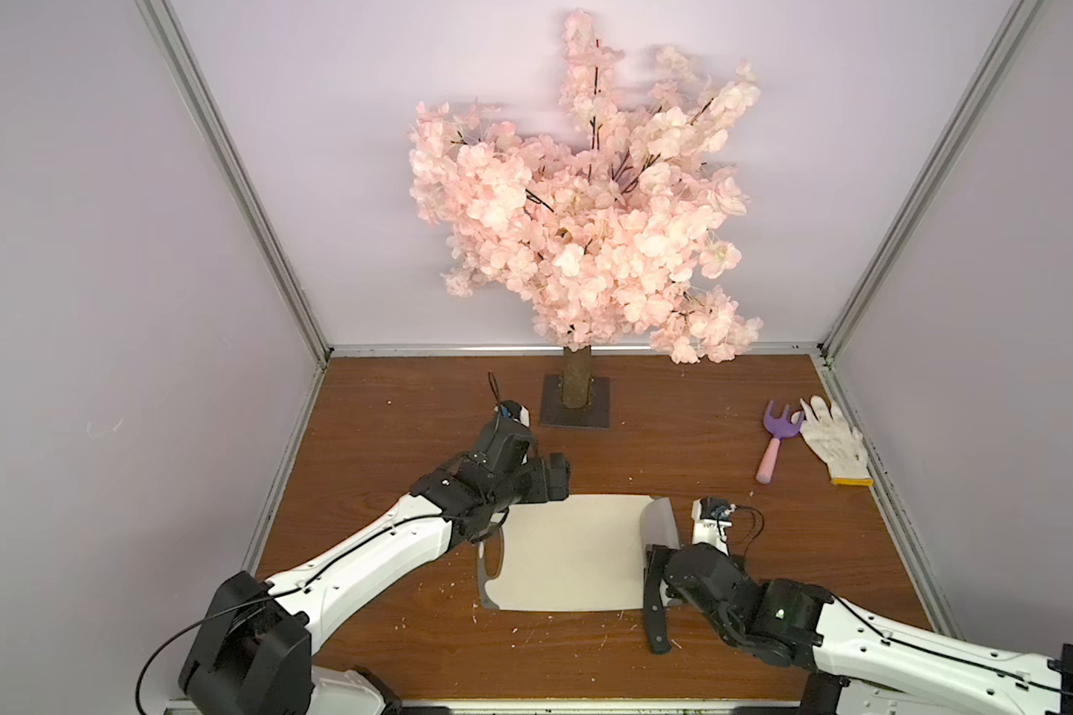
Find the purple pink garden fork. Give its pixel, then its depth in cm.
(783, 426), 107.5 cm
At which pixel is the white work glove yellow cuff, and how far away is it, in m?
(843, 449), 1.054 m
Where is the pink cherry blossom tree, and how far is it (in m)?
(613, 225), 0.659 m
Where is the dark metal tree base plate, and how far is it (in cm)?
(553, 410), 112.5 cm
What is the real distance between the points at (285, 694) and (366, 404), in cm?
78.3
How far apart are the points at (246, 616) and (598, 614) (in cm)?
55.8
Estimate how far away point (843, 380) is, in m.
1.24
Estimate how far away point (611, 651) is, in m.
0.82
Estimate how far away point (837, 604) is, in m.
0.55
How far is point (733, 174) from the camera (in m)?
0.81
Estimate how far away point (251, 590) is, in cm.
44.6
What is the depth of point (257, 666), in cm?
41.6
